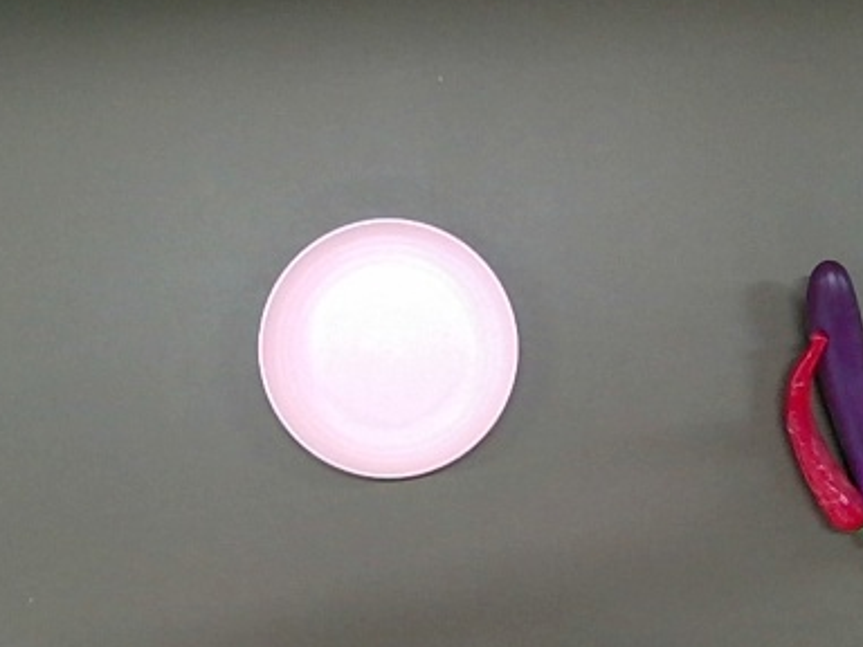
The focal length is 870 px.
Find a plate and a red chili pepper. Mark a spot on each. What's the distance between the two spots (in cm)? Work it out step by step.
Plate: at (387, 322), depth ~ 67.9 cm
Red chili pepper: at (823, 468), depth ~ 68.1 cm
Offset in the image plane ~ 36.1 cm
Depth offset = 68.1 - 67.9 = 0.2 cm
Distance = sqrt(offset in the image plane**2 + depth offset**2) = sqrt(36.1**2 + 0.2**2) = 36.1 cm
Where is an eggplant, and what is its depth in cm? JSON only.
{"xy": [852, 396], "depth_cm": 67.1}
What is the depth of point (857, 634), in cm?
70.8
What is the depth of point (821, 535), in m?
0.706
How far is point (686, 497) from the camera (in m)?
0.700
